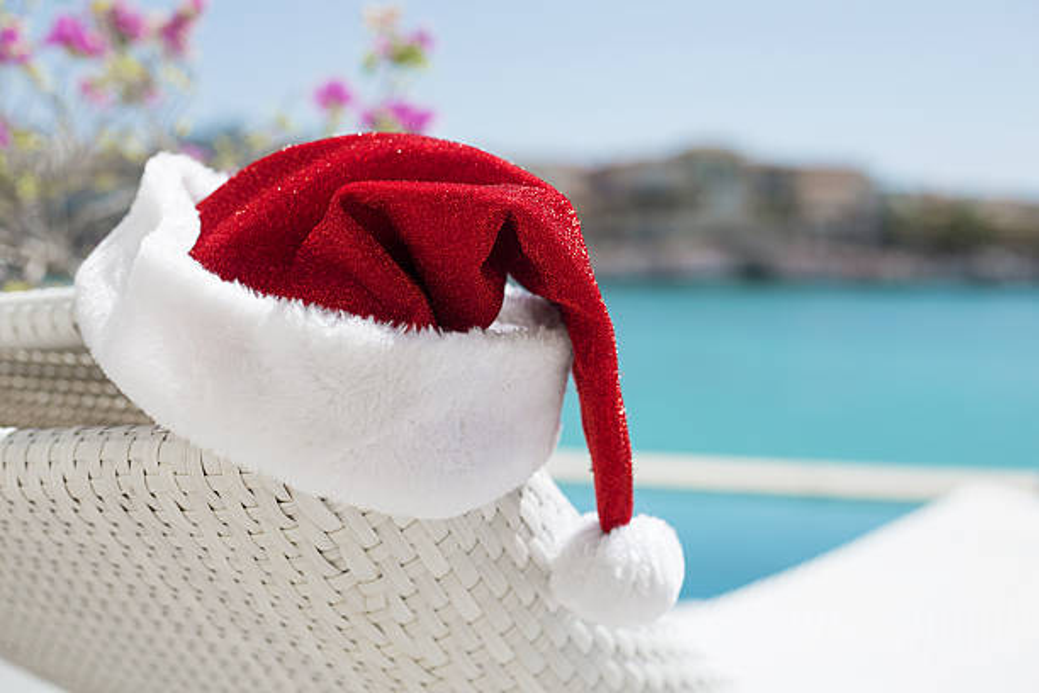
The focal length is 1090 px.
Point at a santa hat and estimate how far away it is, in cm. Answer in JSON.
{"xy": [377, 338], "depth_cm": 51.1}
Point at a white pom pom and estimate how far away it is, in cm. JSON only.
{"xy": [618, 571], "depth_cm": 59.5}
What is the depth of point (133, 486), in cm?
57.7
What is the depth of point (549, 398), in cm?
58.1
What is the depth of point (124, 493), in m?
0.584
